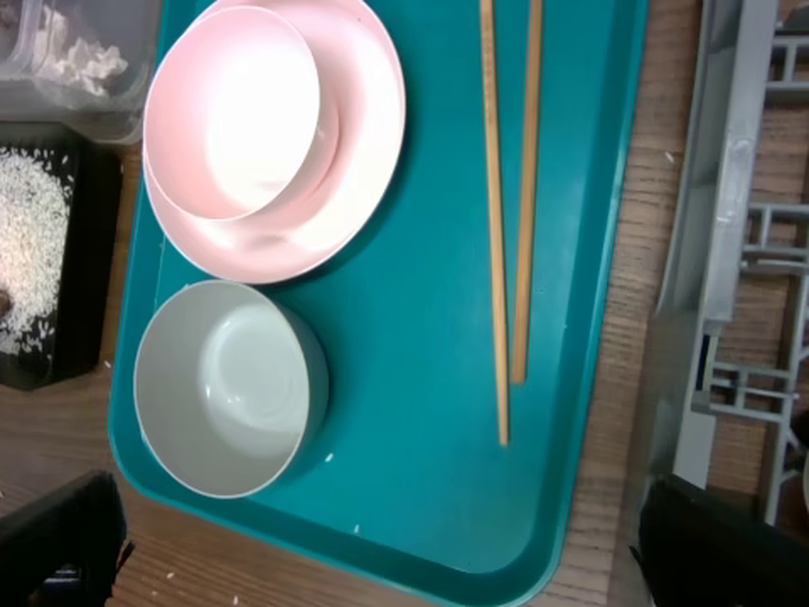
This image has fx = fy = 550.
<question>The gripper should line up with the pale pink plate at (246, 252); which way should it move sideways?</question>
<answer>left</answer>
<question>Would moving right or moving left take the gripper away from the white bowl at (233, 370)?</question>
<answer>right</answer>
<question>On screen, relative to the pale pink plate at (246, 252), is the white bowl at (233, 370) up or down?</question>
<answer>down</answer>
